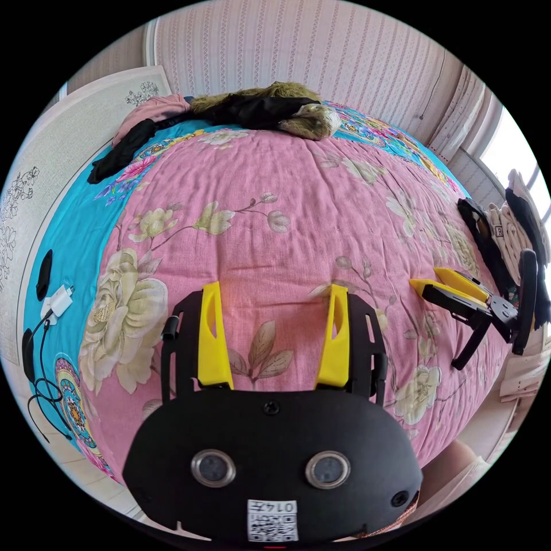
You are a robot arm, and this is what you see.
(1) What's the camera's distance to the spot at pixel (262,385), in centimetres?
Solution: 14.8 cm
(2) How far would I have to move to get from the spot at pixel (257,157) to the spot at pixel (151,180) in a straight line, in centimetres?
Solution: 25.8 cm
(3) Out of the spot at pixel (377,309) and the spot at pixel (151,180), which is closer in?
Solution: The spot at pixel (377,309)
